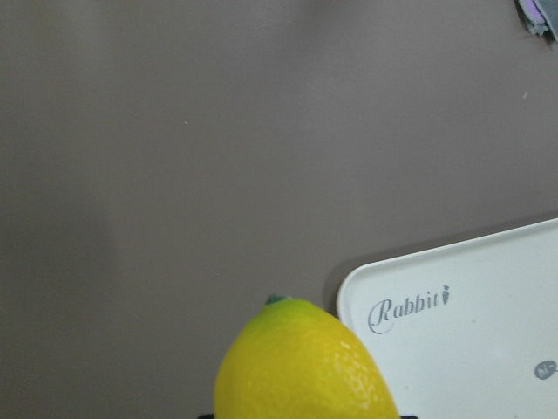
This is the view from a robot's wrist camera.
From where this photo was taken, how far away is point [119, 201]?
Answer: Somewhere near 0.321 m.
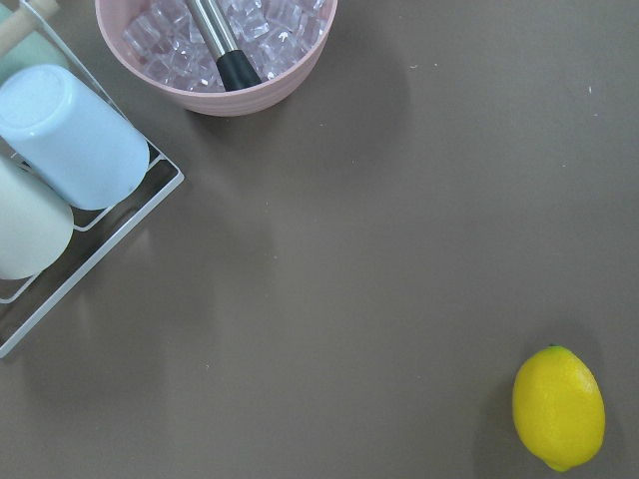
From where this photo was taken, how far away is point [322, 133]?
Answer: Somewhere near 0.449 m.
